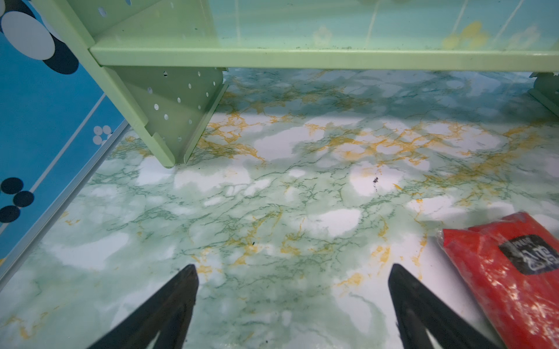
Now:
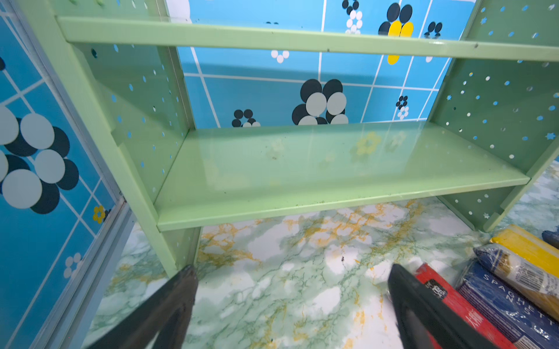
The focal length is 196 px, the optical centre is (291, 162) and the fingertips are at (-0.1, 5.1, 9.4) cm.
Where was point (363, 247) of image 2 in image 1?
[413, 173]
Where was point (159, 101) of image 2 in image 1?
out of view
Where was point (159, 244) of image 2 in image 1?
[108, 89]
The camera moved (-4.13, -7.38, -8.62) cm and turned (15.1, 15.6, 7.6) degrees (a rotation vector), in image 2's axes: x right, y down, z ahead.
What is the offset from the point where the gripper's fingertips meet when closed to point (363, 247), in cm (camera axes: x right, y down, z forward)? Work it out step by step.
Same point in image 1: (413, 173)
Lens distortion: small, but non-square pixels can throw off triangulation
Depth by eye: about 32.1 cm
Right of the camera: about 11.8 cm
Down from the camera: about 13.2 cm
From the fingertips = (right, down, depth) - fingertips = (11.8, 13.2, 32.1) - (-0.1, 5.1, 9.4) = (11.9, 8.1, 22.7) cm
Between the fingers? no
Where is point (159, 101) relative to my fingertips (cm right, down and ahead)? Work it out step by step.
Same point in image 1: out of view, so can't triangulate
Depth by eye: about 23.1 cm
Right of the camera: about -15.8 cm
Down from the camera: about -6.7 cm
From the fingertips = (right, down, depth) - fingertips = (-15.8, -6.7, 23.1) - (-0.1, 5.1, 9.4) = (-15.7, -11.8, 13.7) cm
Between the fingers? no
